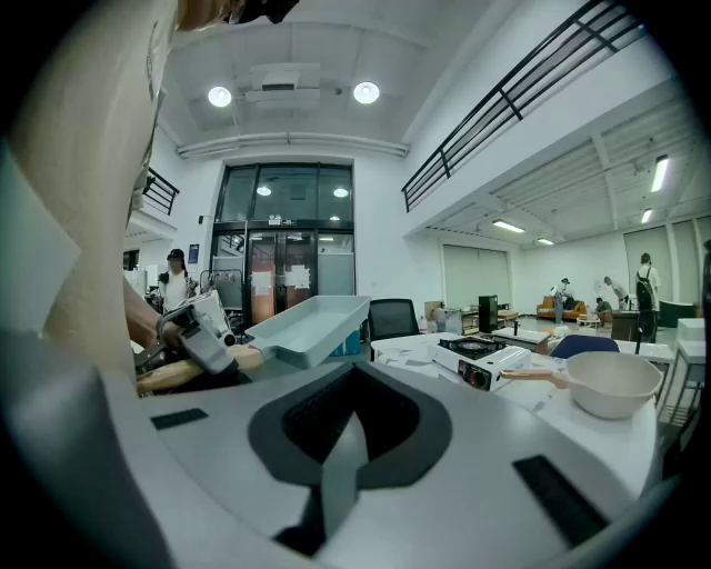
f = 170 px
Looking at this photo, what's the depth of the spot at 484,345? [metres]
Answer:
0.54
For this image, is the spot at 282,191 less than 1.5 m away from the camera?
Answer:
No.
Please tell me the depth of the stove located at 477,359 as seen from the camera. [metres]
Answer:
0.45
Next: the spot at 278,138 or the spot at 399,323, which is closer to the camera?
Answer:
spot at 399,323
